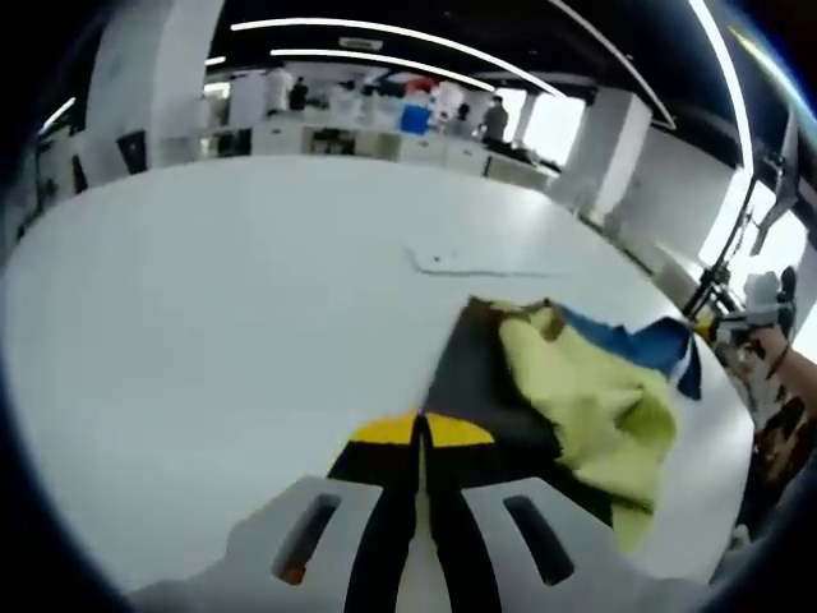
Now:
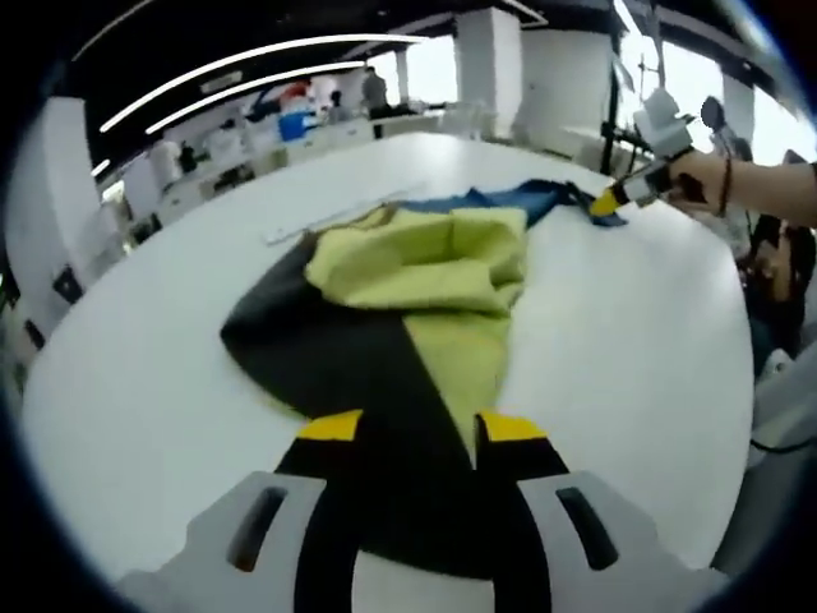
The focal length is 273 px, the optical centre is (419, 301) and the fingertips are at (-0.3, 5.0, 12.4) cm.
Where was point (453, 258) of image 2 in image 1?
[626, 429]
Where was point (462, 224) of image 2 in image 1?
[649, 400]
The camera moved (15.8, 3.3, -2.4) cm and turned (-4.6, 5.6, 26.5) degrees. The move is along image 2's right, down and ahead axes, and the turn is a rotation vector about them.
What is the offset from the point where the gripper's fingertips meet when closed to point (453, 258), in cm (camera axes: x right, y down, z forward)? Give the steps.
In image 1: (626, 429)
Lens distortion: too large to triangulate
Estimated depth: about 23.5 cm
Right of the camera = (x - centre x) * depth / focal length = (453 - 419) * 23.5 / 273 = 2.9 cm
Down from the camera = (y - centre y) * depth / focal length = (258 - 301) * 23.5 / 273 = -3.7 cm
Offset = (right, down, depth) - fingertips = (2.9, -3.7, 23.5) - (-0.3, 5.0, 12.4) = (3.2, -8.7, 11.1) cm
Between the fingers? no
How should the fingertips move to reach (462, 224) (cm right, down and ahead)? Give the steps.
In image 1: (649, 400)
Lens distortion: too large to triangulate
Estimated depth: about 22.9 cm
Right of the camera: about 3.8 cm
Down from the camera: about -6.8 cm
Offset = (right, down, depth) - fingertips = (3.8, -6.8, 22.9) - (-0.3, 5.0, 12.4) = (4.1, -11.8, 10.5) cm
Between the fingers? no
